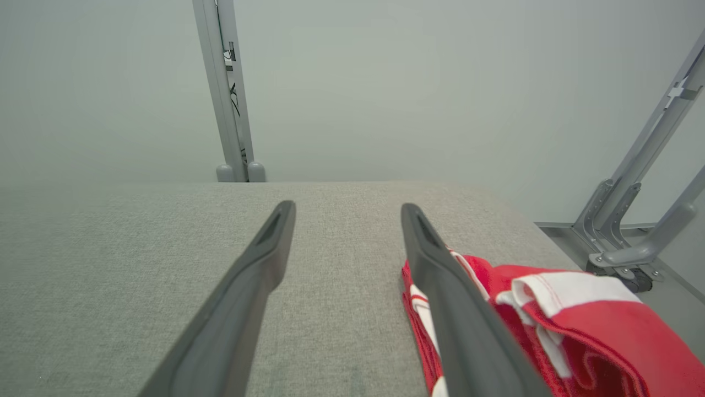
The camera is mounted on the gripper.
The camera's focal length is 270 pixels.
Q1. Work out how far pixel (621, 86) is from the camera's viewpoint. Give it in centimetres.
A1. 62 cm.

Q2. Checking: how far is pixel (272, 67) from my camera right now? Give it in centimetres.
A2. 54 cm.

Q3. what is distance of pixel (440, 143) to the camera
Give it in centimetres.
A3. 66 cm.

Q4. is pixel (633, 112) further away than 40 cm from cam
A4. Yes.

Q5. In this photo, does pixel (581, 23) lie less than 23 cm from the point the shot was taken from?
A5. No.

